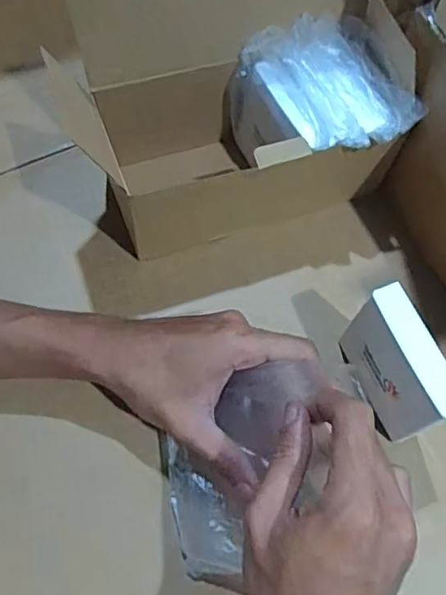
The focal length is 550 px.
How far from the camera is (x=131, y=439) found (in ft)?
1.25

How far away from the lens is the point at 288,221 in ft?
1.48

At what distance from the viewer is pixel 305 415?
29.0 cm

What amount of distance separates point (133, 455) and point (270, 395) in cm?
10.6

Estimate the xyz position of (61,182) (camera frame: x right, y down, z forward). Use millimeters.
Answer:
(-133, -95, 450)

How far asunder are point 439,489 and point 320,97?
0.28 metres

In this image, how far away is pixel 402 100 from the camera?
37.3cm

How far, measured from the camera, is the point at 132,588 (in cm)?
35.3

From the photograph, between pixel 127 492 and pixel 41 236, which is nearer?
pixel 127 492

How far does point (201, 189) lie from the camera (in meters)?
0.37

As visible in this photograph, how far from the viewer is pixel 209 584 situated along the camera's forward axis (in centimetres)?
35.1

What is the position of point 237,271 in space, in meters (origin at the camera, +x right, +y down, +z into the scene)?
(0.012, -0.021, 0.430)

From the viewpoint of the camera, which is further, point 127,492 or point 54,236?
point 54,236

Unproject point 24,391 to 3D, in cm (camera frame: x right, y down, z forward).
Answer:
(-13.5, 6.4, 38.3)

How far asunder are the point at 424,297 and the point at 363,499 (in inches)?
10.61

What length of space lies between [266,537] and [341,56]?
1.066 feet

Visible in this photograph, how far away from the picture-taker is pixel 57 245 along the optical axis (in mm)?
433

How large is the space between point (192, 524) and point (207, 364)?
10.2 centimetres

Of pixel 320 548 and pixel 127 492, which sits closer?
pixel 320 548

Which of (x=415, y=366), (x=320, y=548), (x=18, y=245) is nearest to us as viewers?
(x=320, y=548)

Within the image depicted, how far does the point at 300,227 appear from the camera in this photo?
44.9 centimetres

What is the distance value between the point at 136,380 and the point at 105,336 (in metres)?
0.03

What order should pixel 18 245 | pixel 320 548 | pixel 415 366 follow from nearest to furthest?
pixel 320 548 → pixel 415 366 → pixel 18 245
